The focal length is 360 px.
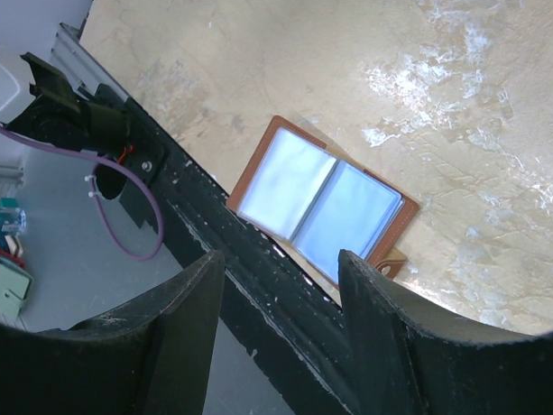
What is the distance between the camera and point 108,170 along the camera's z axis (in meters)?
0.532

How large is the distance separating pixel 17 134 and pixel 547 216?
1.663 feet

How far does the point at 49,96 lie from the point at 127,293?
0.269 metres

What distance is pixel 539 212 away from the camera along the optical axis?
23.9 centimetres

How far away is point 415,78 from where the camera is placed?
0.290 metres

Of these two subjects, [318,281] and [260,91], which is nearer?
[318,281]

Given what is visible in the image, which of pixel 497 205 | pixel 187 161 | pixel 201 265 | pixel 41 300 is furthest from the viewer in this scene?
pixel 41 300

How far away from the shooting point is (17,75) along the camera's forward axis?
35.7 centimetres

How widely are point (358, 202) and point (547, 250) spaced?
0.137m

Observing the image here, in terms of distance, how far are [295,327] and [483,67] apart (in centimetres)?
27.3

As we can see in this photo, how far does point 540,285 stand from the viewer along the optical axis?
0.779 ft

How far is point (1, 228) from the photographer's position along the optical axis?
682 mm

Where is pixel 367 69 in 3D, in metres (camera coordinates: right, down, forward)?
(0.081, -0.122, 0.314)

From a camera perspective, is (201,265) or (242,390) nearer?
(201,265)

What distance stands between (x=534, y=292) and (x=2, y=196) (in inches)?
36.83

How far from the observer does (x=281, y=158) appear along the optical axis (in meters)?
0.325

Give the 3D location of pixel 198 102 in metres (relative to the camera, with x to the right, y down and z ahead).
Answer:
(-0.096, -0.128, 0.437)

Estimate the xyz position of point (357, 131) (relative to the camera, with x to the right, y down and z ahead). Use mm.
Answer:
(73, -68, 318)

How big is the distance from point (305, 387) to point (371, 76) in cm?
29.3

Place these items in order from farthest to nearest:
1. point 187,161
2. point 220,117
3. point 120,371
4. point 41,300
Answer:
point 41,300 > point 187,161 > point 220,117 > point 120,371

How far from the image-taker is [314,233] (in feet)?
1.070

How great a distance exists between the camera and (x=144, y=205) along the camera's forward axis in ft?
1.570

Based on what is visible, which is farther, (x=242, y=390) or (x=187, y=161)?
(x=187, y=161)
